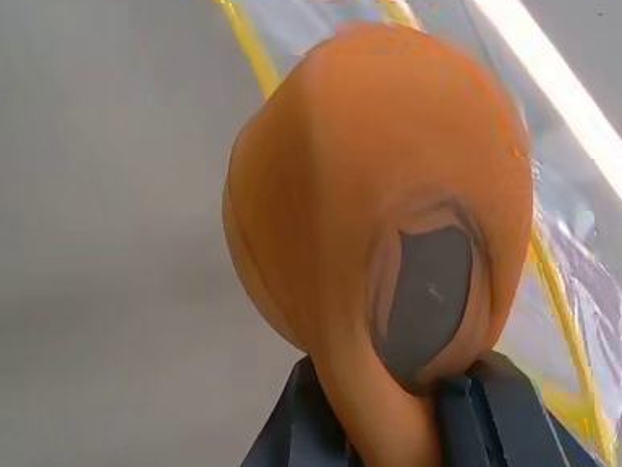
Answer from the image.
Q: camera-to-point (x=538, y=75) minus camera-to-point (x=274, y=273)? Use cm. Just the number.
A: 21.1
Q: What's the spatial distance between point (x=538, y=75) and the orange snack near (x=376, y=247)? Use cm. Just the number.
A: 24.4
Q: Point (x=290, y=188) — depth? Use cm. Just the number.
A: 6.7
